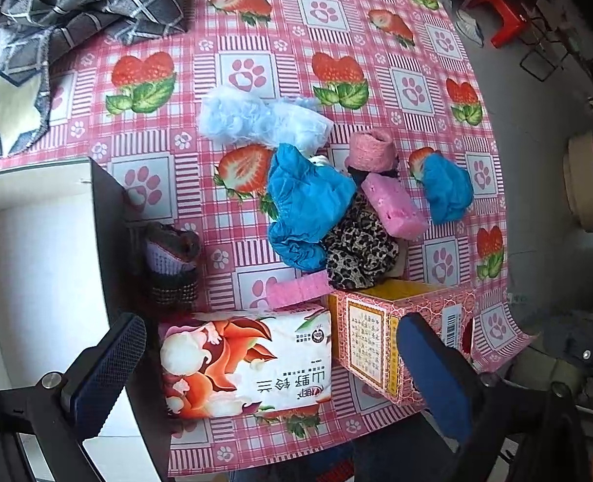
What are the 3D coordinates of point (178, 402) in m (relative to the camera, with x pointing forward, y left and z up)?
(0.212, 0.096, -0.138)

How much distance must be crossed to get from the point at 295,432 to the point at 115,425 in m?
0.20

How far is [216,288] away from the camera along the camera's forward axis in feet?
0.94

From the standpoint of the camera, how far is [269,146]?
0.31m

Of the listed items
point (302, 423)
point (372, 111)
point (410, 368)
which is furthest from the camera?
point (372, 111)

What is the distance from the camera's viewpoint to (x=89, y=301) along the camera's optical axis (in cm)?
24.2

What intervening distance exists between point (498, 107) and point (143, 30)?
1737 mm

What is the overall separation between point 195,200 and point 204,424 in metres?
0.24

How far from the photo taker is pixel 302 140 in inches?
11.08

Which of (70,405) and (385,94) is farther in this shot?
(385,94)

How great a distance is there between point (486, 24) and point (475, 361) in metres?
2.16

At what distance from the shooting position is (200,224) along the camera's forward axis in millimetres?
284

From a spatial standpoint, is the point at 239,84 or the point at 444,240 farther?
the point at 444,240

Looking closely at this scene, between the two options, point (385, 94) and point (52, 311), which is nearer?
point (52, 311)

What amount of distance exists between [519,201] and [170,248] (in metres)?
1.71

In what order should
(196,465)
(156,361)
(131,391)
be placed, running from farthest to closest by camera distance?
(196,465)
(156,361)
(131,391)

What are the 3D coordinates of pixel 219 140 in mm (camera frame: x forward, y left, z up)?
(269, 73, 97)

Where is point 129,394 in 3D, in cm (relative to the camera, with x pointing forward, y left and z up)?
(17.3, 11.8, -11.4)

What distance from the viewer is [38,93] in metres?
0.21

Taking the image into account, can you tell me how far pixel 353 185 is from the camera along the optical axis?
0.24 m

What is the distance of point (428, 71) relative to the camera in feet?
1.27

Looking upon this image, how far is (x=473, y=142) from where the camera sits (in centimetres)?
40.9

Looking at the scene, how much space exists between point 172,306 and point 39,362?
0.19 metres
